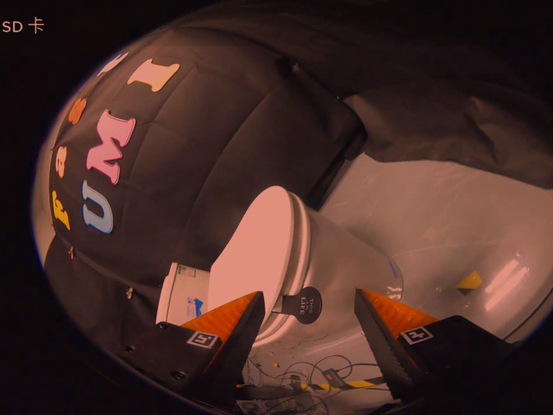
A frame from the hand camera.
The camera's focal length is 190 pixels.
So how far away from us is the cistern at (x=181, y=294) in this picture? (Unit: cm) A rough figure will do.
50 cm

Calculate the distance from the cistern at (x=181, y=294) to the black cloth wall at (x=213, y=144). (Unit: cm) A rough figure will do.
72 cm

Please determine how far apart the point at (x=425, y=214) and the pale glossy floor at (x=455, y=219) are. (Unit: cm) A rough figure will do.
12 cm

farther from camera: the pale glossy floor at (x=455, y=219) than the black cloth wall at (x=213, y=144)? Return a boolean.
false

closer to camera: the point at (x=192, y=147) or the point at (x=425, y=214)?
the point at (x=425, y=214)

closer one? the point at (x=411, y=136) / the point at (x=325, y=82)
the point at (x=411, y=136)

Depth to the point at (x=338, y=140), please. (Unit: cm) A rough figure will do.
96 cm

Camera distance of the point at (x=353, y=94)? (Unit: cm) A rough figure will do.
70 cm

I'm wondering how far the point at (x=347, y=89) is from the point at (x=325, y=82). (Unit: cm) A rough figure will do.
14 cm

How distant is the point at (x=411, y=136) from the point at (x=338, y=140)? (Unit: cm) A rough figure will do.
43 cm

